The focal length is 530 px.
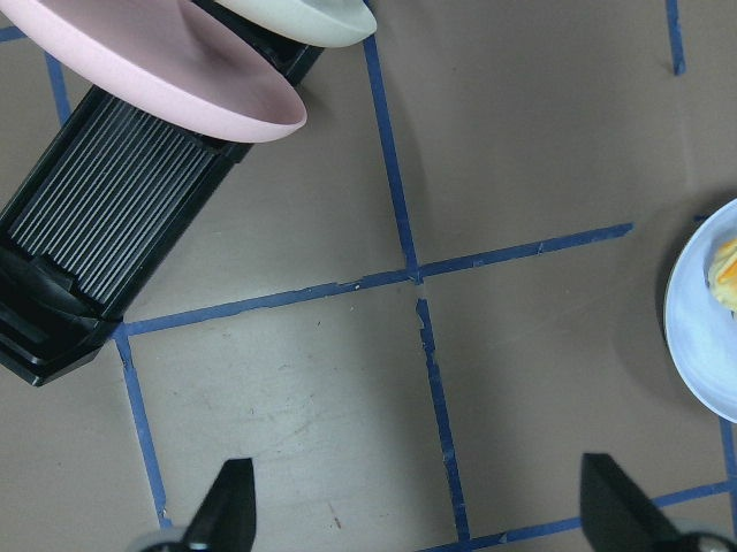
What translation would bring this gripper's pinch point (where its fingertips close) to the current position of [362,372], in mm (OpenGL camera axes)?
(-20, -20, -279)

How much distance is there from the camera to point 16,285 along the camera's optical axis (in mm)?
393

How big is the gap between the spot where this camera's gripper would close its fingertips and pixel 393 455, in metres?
0.30

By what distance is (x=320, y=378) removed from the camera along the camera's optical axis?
438mm

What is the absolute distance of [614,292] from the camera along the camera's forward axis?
445 mm

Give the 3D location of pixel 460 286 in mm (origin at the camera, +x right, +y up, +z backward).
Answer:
(72, -7, -437)

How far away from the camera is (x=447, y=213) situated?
432mm

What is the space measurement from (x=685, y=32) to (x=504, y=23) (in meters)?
0.15

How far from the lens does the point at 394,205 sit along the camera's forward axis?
0.43 metres

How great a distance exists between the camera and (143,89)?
0.23 meters

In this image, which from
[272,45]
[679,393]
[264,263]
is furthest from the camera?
[679,393]

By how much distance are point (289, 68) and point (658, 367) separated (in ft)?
1.27

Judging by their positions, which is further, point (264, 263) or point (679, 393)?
point (679, 393)

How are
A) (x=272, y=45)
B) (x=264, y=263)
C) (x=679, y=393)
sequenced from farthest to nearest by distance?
(x=679, y=393) > (x=264, y=263) > (x=272, y=45)

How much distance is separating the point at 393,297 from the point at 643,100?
10.16 inches

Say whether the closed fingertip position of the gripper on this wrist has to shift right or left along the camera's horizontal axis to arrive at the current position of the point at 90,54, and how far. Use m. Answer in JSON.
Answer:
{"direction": "left", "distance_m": 0.125}

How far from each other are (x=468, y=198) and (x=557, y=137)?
88mm

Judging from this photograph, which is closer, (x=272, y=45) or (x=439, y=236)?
(x=272, y=45)

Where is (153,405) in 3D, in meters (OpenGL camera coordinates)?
(-0.176, -0.103, -0.432)

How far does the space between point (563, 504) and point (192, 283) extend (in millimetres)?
363

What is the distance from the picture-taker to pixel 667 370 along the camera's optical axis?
45.4 centimetres

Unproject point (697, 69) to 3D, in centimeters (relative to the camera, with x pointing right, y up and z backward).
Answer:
(26.5, 17.0, -43.2)

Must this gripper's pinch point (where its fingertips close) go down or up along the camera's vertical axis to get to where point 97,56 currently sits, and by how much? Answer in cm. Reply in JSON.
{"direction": "up", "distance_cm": 14.6}

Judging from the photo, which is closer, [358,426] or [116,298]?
[116,298]

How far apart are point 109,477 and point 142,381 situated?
0.09 metres

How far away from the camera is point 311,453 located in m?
0.44

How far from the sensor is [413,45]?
0.42m
